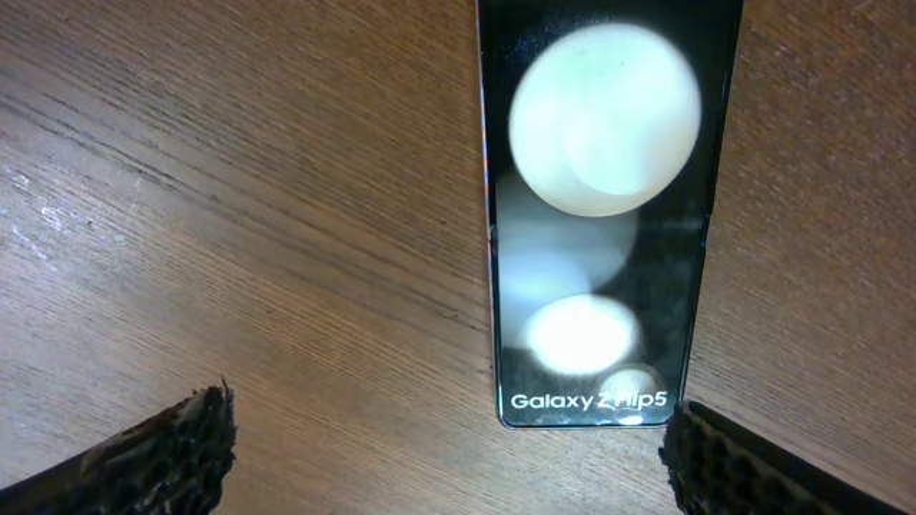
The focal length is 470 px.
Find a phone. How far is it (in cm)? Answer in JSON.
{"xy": [606, 72], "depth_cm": 13.4}
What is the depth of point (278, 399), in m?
0.198
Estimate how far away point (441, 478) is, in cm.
20.9
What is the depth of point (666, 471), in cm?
20.0
